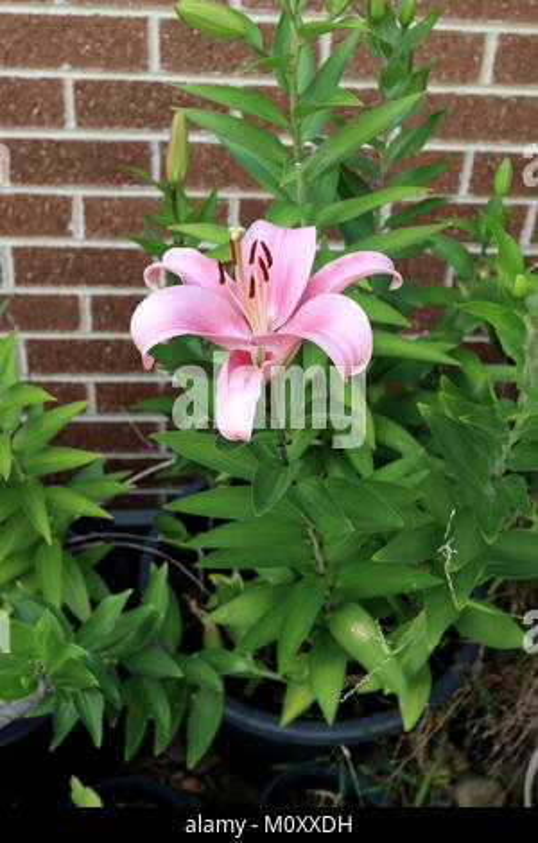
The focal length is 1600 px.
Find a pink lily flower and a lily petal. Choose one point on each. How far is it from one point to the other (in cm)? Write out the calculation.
Pink lily flower: at (260, 311), depth ≈ 117.9 cm
Lily petal: at (187, 320), depth ≈ 115.0 cm
Difference in the image plane ≈ 5.3 cm
Depth difference = 117.9 - 115.0 = 2.9 cm
Distance = √(difference in the image plane² + depth difference²) = √(5.3² + 2.9²) = 6.0 cm
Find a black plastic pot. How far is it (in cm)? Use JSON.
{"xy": [318, 734], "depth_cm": 161.6}
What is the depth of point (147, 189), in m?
1.79
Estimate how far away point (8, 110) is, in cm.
173.2
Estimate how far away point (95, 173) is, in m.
1.78
